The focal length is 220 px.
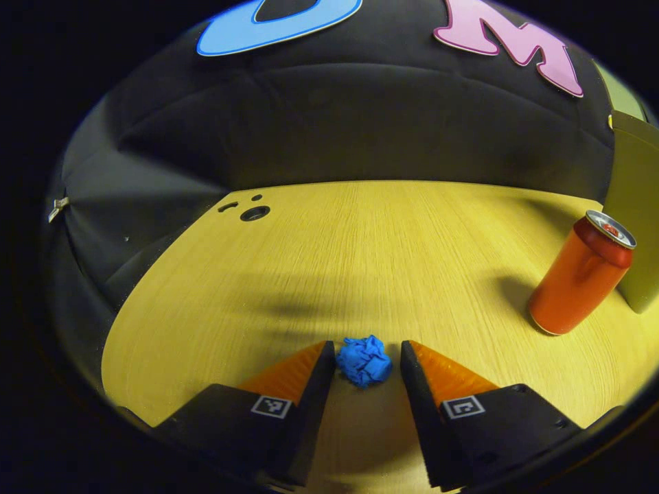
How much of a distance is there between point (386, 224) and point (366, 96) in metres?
0.24

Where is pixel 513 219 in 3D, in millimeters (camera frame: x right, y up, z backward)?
(293, 56, -262)

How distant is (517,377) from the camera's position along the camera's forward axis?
87mm

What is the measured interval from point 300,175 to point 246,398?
16.40 inches

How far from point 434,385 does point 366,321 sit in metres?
0.09

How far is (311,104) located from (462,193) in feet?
1.06

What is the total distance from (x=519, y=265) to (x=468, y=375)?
191mm

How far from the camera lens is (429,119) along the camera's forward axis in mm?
277

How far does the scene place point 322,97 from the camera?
27.1 centimetres

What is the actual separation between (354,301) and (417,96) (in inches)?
13.66

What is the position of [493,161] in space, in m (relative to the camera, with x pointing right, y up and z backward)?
(0.306, 0.196, -0.307)

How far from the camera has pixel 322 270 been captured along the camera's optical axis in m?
0.22

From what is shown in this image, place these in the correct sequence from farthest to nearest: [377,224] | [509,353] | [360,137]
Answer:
1. [360,137]
2. [377,224]
3. [509,353]

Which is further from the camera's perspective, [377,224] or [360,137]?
[360,137]

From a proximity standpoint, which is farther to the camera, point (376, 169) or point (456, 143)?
point (376, 169)

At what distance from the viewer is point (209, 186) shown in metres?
0.44

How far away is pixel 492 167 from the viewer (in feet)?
1.05

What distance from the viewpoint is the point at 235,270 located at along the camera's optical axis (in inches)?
9.49

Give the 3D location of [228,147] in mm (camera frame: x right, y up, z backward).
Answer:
(-203, 218, -356)

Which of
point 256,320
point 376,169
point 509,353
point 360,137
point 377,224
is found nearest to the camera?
point 509,353

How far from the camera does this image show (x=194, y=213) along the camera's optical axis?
46.2 centimetres

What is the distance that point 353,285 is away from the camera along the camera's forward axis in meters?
0.20

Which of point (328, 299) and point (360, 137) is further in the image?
point (360, 137)
